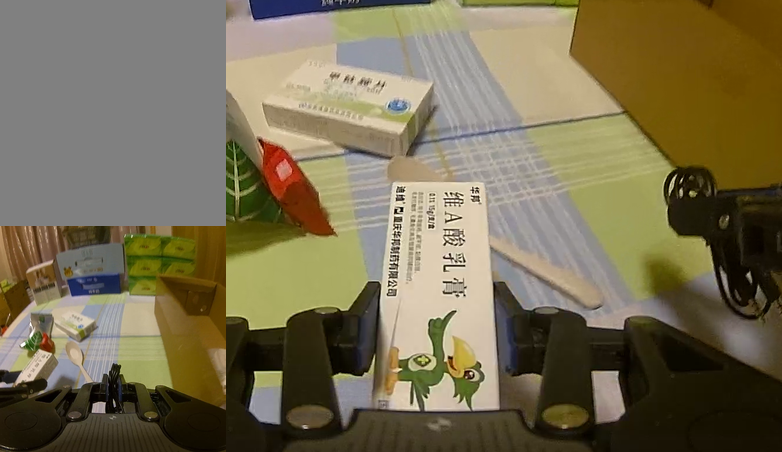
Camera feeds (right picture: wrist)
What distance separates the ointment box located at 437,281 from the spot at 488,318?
0.022 metres
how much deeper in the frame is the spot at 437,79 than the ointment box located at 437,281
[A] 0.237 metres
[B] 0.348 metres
[A] 0.237 metres
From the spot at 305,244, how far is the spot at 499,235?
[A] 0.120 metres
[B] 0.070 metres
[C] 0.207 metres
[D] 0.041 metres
[A] 0.120 metres
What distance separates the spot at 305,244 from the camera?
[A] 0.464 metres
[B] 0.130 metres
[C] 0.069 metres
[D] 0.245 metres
[D] 0.245 metres
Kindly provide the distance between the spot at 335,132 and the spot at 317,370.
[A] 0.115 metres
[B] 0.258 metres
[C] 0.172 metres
[B] 0.258 metres
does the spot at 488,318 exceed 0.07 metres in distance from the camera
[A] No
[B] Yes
[B] Yes
